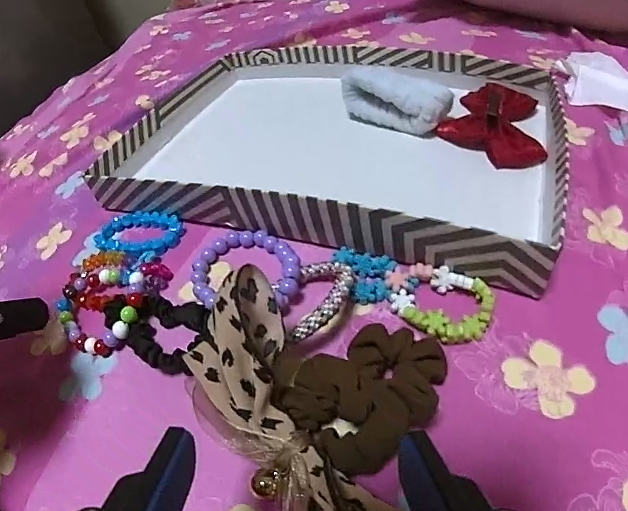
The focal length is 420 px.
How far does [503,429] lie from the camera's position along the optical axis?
0.505 feet

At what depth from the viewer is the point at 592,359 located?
166 millimetres

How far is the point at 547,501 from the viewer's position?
0.128m

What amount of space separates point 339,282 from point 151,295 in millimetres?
114

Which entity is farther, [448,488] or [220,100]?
[220,100]

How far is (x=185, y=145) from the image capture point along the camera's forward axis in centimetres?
36.3

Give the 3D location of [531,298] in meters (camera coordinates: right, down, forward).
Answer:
(0.112, 0.018, 0.195)

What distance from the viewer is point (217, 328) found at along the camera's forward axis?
6.48 inches

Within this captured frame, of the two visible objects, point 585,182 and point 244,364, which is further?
point 585,182

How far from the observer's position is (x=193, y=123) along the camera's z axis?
39.1 centimetres

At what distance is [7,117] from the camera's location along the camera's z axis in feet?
3.356

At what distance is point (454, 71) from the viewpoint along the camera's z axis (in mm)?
341

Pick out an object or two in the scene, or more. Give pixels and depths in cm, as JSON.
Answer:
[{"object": "striped tray", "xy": [312, 217], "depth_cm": 22.3}, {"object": "leopard bow", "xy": [271, 354], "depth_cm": 16.2}]

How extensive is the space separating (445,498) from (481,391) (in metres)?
0.104

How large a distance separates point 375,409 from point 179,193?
183 millimetres

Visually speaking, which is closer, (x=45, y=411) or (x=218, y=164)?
(x=45, y=411)

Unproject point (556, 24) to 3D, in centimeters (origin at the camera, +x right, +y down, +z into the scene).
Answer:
(36.3, -36.7, 48.9)

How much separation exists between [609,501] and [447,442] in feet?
0.264
